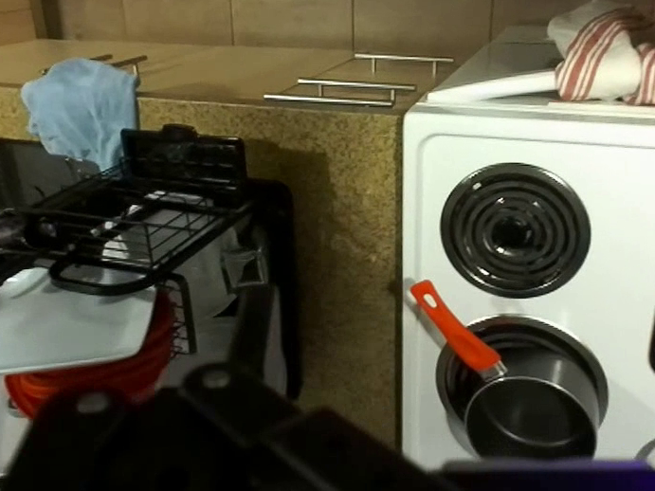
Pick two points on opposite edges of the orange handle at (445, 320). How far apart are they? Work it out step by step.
True size ≈ 15.7 cm
Edges: (412, 285), (494, 372)
Size in pixels = √((494 − 412)² + (372 − 285)²) = 120 px
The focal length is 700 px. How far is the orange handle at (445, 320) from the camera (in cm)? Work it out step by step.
Distance = focal length × true size ÷ size in pixels = 700 × 15.7 ÷ 120 = 91.6 cm
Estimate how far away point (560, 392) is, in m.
0.886
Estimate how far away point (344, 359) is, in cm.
111.3
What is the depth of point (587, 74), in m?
0.839
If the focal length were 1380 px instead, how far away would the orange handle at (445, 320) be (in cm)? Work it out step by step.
Distance = focal length × true size ÷ size in pixels = 1380 × 15.7 ÷ 120 = 180.6 cm
